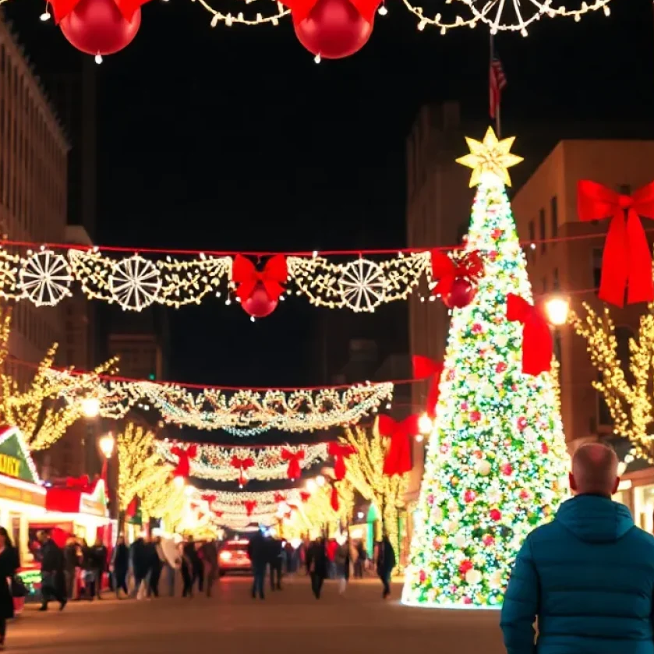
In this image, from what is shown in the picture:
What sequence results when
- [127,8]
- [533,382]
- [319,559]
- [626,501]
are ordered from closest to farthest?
[127,8] < [533,382] < [319,559] < [626,501]

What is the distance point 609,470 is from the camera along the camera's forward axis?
6426 mm

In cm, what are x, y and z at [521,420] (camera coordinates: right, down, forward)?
(344, 166, 2867)

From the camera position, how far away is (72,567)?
1586 inches

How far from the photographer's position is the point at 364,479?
2955 inches

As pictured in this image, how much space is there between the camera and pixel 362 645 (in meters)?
22.1

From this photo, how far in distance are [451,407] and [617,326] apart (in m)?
22.6

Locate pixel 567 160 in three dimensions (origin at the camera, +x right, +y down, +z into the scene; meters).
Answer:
(7.84, -5.40, 52.48)

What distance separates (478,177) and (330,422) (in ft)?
120

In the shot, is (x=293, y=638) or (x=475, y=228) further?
(x=475, y=228)

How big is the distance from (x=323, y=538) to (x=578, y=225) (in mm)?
13942

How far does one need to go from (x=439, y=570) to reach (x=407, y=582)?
2.66 meters

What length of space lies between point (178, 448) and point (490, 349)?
48380 mm

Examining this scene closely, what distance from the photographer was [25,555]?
1515 inches

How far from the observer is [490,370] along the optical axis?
95.0 feet

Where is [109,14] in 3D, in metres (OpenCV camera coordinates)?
(-1.62, -2.33, 11.99)

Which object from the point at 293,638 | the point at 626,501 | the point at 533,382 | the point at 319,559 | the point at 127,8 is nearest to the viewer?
the point at 127,8

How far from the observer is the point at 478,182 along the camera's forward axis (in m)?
29.8

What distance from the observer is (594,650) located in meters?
6.17

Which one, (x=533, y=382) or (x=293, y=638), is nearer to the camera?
(x=293, y=638)

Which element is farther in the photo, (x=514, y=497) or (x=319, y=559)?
(x=319, y=559)

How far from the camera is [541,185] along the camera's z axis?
5629 cm

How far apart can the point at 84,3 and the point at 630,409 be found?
113ft
